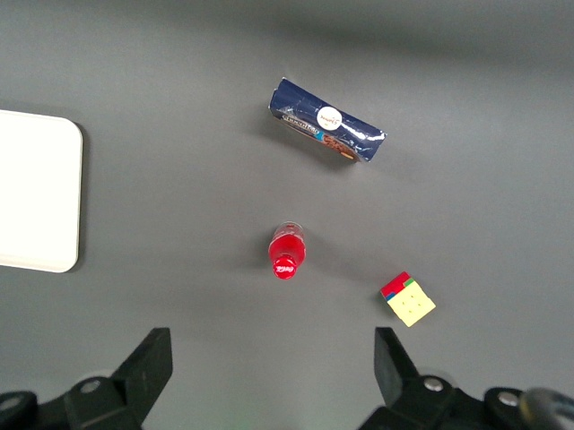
the spot at (345, 365) depth from viewpoint: 62.5 centimetres
the spot at (265, 331) depth from viewpoint: 61.8 centimetres
camera-to-spot at (282, 226) distance: 56.3 centimetres
the spot at (448, 348) farther than the spot at (388, 363) by: 50.6 centimetres
the spot at (195, 346) camera distance: 62.5 centimetres
camera depth of the spot at (415, 226): 58.6 centimetres
